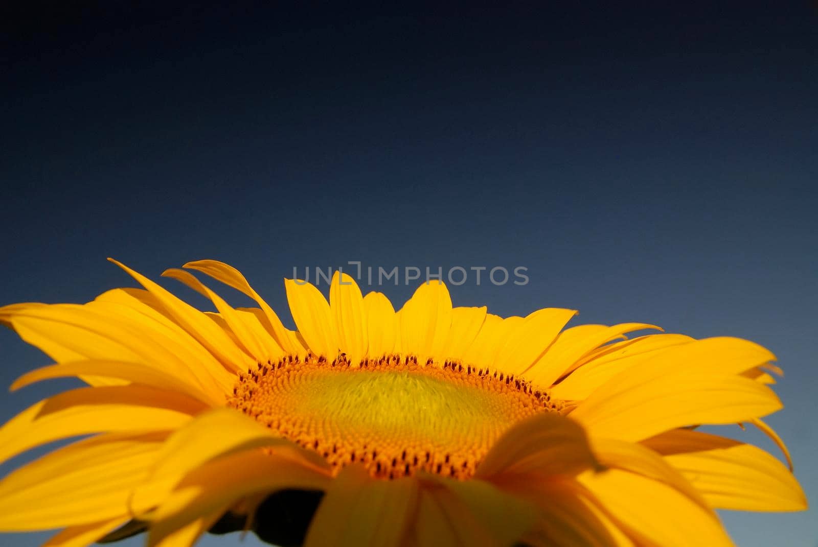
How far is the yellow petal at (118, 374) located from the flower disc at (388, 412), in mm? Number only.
106

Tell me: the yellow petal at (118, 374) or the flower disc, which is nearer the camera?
yellow petal

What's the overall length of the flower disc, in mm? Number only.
126

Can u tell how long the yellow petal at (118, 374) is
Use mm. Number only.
59

